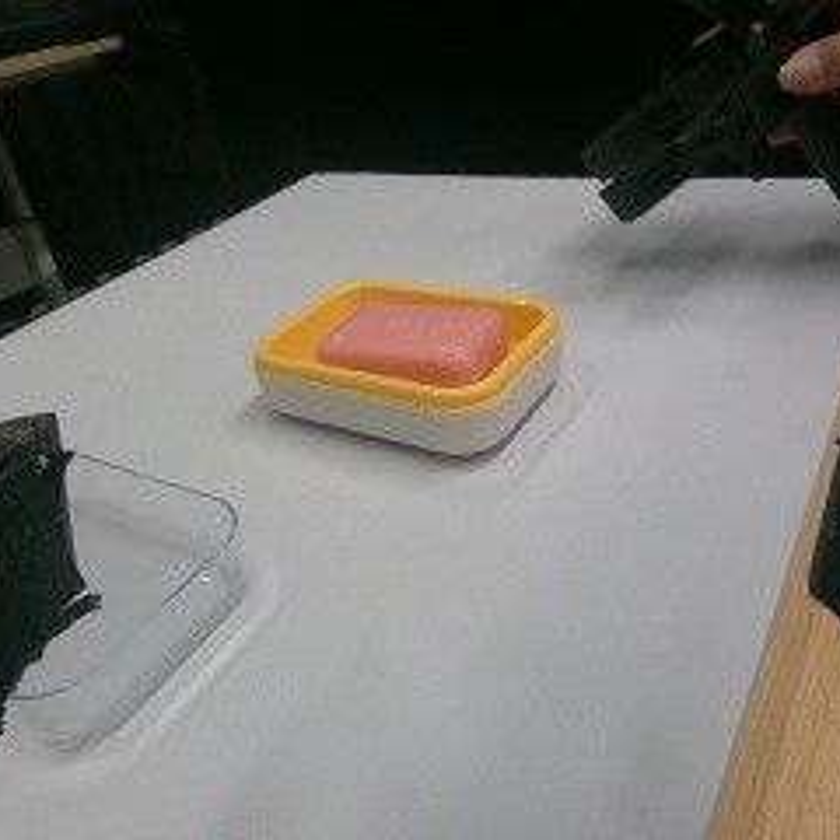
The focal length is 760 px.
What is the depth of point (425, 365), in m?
0.323
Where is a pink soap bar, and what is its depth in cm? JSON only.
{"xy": [425, 341], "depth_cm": 33.0}
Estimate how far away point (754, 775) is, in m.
0.192
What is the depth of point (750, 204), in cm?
51.8
